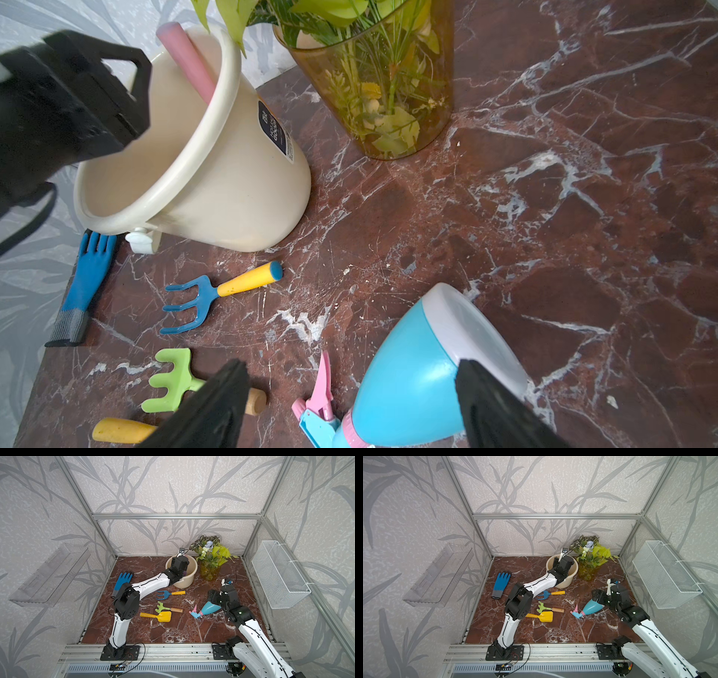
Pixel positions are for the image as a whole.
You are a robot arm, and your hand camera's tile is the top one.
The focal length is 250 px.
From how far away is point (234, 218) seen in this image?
268 mm

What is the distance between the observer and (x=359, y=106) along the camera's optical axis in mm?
257

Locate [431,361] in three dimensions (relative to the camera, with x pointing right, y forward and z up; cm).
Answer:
(5.4, 16.8, -8.4)

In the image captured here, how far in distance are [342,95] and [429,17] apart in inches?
3.62

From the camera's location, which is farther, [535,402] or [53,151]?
[535,402]

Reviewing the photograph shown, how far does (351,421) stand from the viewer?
0.737 ft

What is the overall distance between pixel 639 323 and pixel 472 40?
345 mm

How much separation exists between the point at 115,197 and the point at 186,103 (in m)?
0.14

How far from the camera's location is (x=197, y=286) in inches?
15.59

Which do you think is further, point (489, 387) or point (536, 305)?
point (536, 305)

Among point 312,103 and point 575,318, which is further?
point 312,103

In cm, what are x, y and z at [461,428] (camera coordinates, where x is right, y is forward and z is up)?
(7.6, 17.3, -13.0)

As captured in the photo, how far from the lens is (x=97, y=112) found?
17.8cm

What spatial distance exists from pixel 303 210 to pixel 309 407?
215 mm

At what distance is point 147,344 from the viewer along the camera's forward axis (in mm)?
409

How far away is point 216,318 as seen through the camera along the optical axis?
0.37 metres

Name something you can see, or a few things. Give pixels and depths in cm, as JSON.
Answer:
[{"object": "light-blue spray bottle", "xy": [403, 379], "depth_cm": 17.9}]

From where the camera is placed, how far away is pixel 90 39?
184 millimetres
